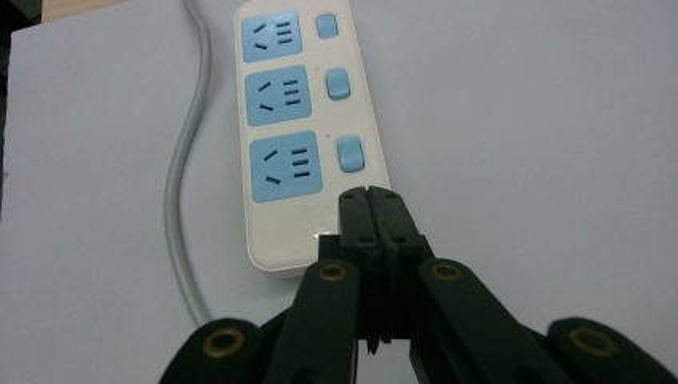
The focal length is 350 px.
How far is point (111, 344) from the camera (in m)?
0.177
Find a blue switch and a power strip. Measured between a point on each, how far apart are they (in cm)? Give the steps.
Blue switch: at (349, 148), depth ~ 16.9 cm
Power strip: at (309, 135), depth ~ 17.5 cm
Gap across the image ~ 2.1 cm
Depth gap = 17.5 - 16.9 = 0.6 cm
Distance = sqrt(gap across the image**2 + depth gap**2) = sqrt(2.1**2 + 0.6**2) = 2.2 cm
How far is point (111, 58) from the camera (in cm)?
24.6
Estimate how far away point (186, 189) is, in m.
0.204
